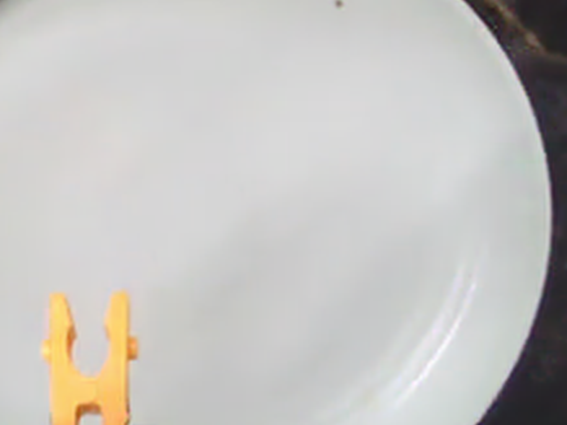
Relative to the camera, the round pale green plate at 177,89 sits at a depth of 31.3 cm.
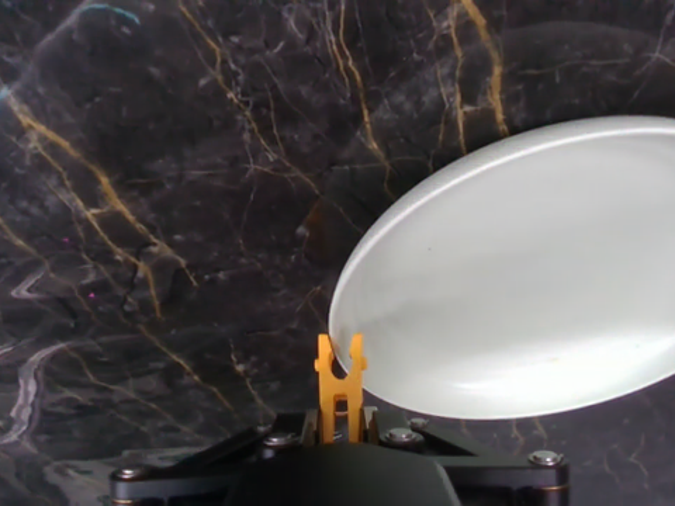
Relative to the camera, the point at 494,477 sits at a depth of 11.9 cm.
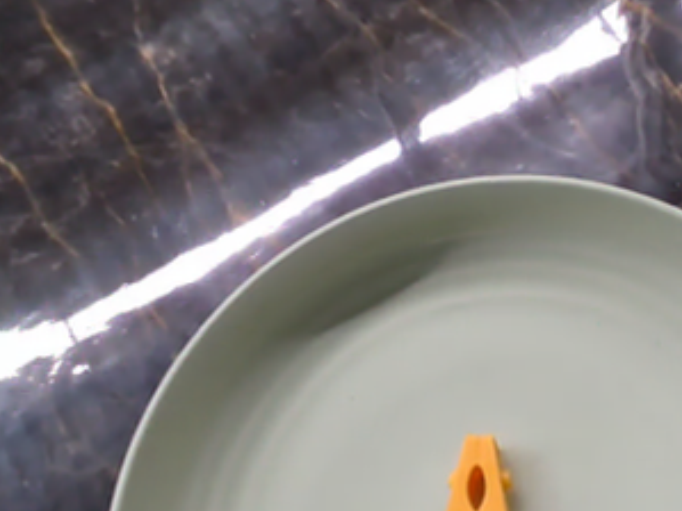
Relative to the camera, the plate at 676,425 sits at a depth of 26.9 cm.
